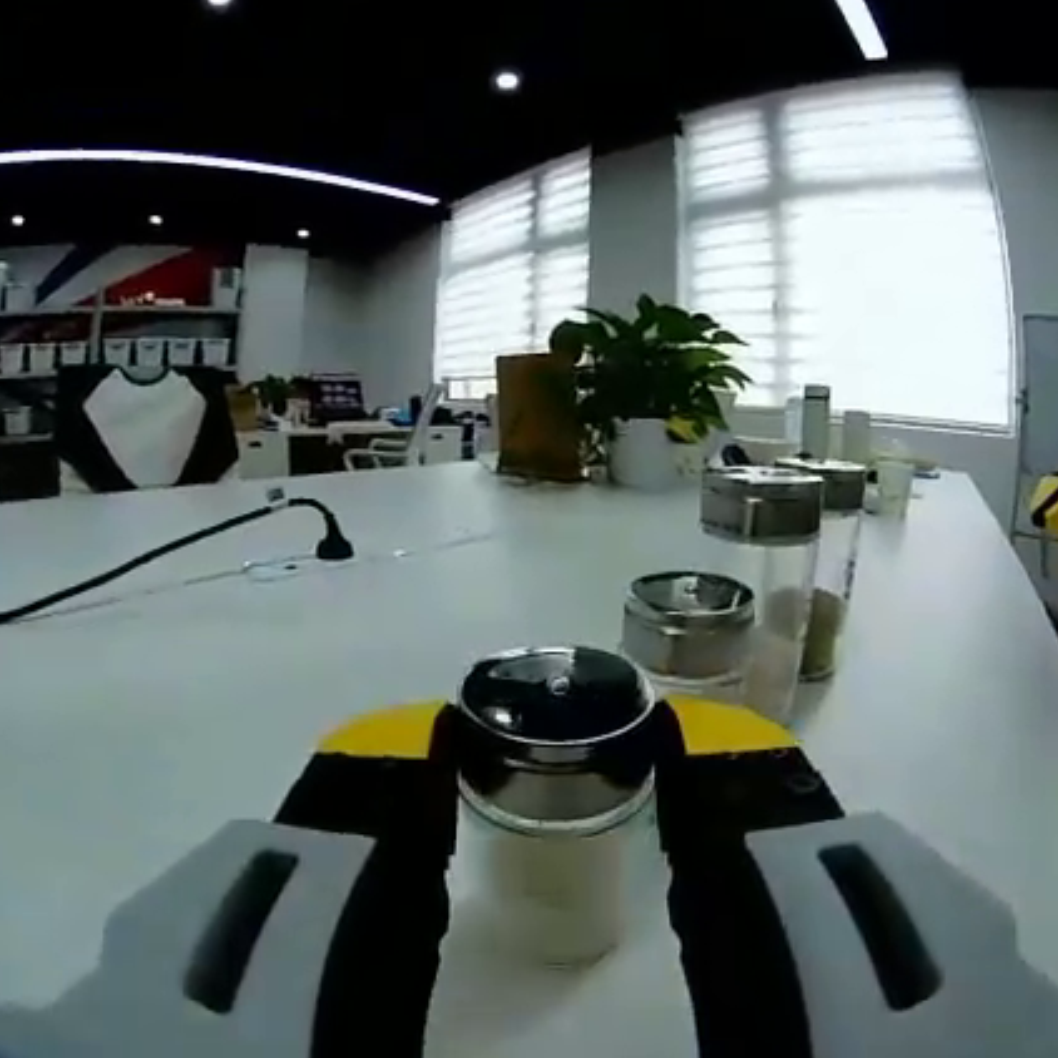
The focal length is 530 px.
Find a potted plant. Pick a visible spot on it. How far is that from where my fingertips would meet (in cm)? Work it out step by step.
Where the fingertips would meet: pixel (551, 676), depth ≈ 12.4 cm
Potted plant: pixel (653, 372), depth ≈ 93.3 cm
Forward = object depth - fingertip depth = 93.3 - 12.4 = 80.9 cm
Right of the fingertips ≈ 16.8 cm
Down from the fingertips ≈ -23.2 cm
Distance = √(forward² + right² + down²) = √(80.9² + 16.8² + (-23.2)²) = 85.8 cm
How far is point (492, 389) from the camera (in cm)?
383.9
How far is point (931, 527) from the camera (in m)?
0.644
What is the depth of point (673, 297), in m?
2.674
